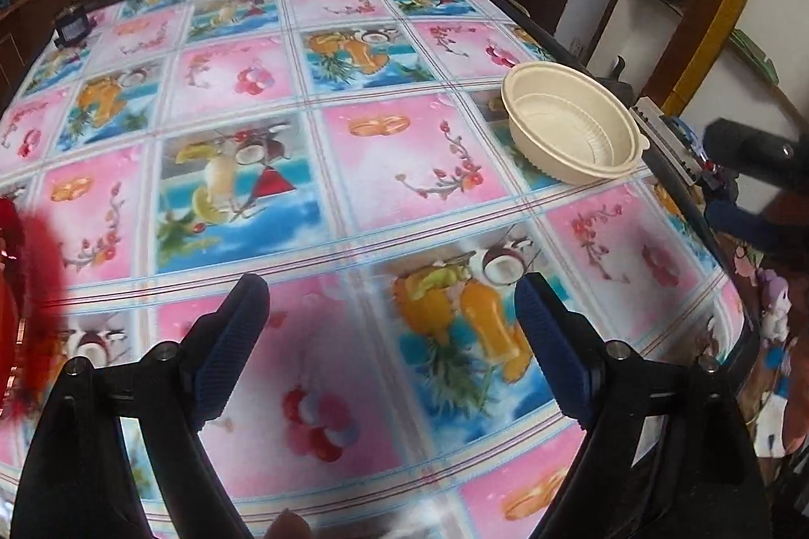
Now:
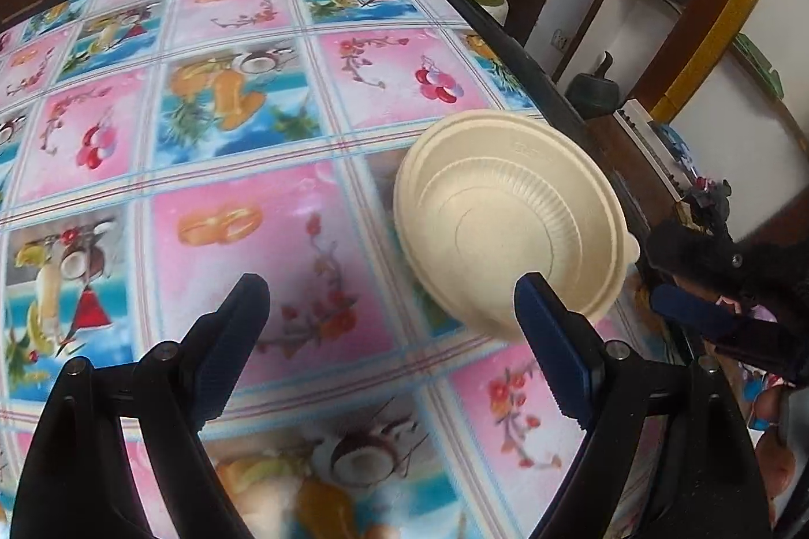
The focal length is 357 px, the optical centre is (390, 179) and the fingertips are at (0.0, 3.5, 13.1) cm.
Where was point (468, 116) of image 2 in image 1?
[533, 64]
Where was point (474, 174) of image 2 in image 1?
[541, 105]
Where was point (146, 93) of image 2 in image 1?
[289, 51]
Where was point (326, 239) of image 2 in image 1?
[454, 134]
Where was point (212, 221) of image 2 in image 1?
[374, 122]
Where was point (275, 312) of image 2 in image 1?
[430, 173]
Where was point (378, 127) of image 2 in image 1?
[471, 78]
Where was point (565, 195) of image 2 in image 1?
[599, 121]
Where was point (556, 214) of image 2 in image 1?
[595, 134]
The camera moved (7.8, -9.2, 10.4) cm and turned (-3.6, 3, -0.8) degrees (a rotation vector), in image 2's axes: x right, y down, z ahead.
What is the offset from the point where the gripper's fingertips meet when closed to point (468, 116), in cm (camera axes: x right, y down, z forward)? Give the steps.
Match in image 1: (533, 64)
Lens distortion: too large to triangulate
Estimated depth ≈ 21.3 cm
Right of the camera = (x − centre x) × depth / focal length = (468 − 390) × 21.3 / 357 = 4.7 cm
Down from the camera = (y − centre y) × depth / focal length = (116 − 179) × 21.3 / 357 = -3.8 cm
Offset = (right, down, depth) − fingertips = (4.7, -3.8, 21.3) − (0.0, 3.5, 13.1) = (4.7, -7.3, 8.2) cm
Between the fingers? no
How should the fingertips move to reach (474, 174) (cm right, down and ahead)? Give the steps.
Match in image 1: (541, 105)
Lens distortion: too large to triangulate
Estimated depth ≈ 23.8 cm
Right of the camera = (x − centre x) × depth / focal length = (474 − 390) × 23.8 / 357 = 5.6 cm
Down from the camera = (y − centre y) × depth / focal length = (174 − 179) × 23.8 / 357 = -0.3 cm
Offset = (right, down, depth) − fingertips = (5.6, -0.3, 23.8) − (0.0, 3.5, 13.1) = (5.6, -3.8, 10.7) cm
Between the fingers? no
